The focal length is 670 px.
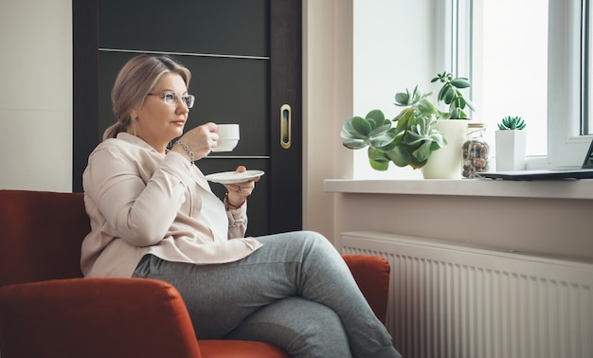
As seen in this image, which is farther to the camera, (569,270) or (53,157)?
(53,157)

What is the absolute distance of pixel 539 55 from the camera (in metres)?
2.28

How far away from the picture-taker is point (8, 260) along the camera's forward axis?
1752 millimetres

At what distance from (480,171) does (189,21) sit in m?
1.31

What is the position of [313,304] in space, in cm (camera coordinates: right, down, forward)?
(4, 31, 165)

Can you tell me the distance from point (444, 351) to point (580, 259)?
0.54 meters

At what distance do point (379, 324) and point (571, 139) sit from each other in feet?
2.99

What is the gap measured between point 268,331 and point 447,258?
0.68 m

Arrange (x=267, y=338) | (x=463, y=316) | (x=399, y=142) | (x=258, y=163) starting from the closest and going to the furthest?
1. (x=267, y=338)
2. (x=463, y=316)
3. (x=399, y=142)
4. (x=258, y=163)

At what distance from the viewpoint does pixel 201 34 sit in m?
2.73

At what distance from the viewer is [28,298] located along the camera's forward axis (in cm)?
142

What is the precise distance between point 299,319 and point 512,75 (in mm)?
1330

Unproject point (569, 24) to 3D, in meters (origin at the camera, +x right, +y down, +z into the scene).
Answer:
(0.86, -0.48, 2.09)

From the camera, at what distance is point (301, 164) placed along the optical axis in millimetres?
2883

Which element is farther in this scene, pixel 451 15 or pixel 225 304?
pixel 451 15

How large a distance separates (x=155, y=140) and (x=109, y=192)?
0.30 meters

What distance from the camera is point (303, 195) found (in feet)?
9.44

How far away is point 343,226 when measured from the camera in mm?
2793

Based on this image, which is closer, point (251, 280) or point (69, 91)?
point (251, 280)

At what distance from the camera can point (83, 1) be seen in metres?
2.53

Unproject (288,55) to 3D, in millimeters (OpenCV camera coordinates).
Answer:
(-35, -531, 2865)

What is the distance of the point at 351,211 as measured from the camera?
2.74m

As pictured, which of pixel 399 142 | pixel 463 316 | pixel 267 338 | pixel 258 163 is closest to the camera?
pixel 267 338
